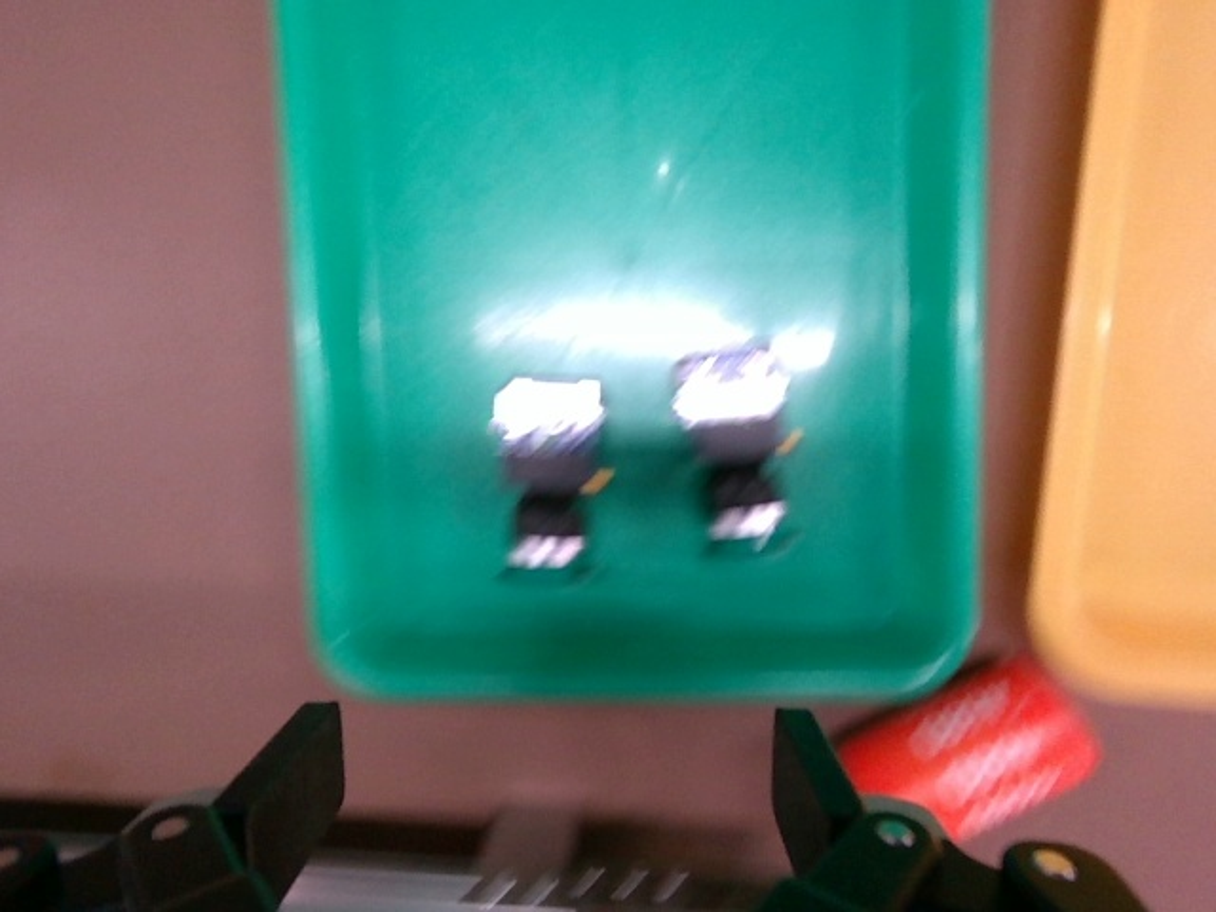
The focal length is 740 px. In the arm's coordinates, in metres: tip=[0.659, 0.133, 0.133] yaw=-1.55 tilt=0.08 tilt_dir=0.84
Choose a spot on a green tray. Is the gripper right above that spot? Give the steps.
Green tray: pixel (542, 189)
Spot straight below the gripper: (603, 586)
Error right in the image ≈ -0.022 m
Error up in the image ≈ 0.157 m
Image right, in the arm's axes = (cos(yaw), sin(yaw)) = (cos(-1.55), sin(-1.55)) = (0.021, -1.000)
Image up, in the arm's axes = (-sin(yaw), cos(yaw)) = (1.000, 0.021)
Move = error right · image right + error up · image up = -0.022 · (0.021, -1.000) + 0.157 · (1.000, 0.021) = (0.157, 0.025) m
Target = tip + move = (0.659, 0.133) + (0.157, 0.025) = (0.816, 0.158) m
Distance to move = √(0.157² + 0.025²) = 0.159 m
Lined up (within 0.02 m)? 0.159 ≥ 0.02, so no
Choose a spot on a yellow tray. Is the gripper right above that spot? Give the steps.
Yellow tray: pixel (1125, 551)
Spot straight below the gripper: (603, 586)
Error right in the image ≈ 0.205 m
Error up in the image ≈ 0.014 m
Image right, in the arm's axes = (cos(yaw), sin(yaw)) = (cos(-1.55), sin(-1.55)) = (0.021, -1.000)
Image up, in the arm's axes = (-sin(yaw), cos(yaw)) = (1.000, 0.021)
Move = error right · image right + error up · image up = 0.205 · (0.021, -1.000) + 0.014 · (1.000, 0.021) = (0.018, -0.205) m
Target = tip + move = (0.659, 0.133) + (0.018, -0.205) = (0.677, -0.072) m
Distance to move = √(0.018² + (-0.205)²) = 0.206 m
Lined up (within 0.02 m)? 0.206 ≥ 0.02, so no
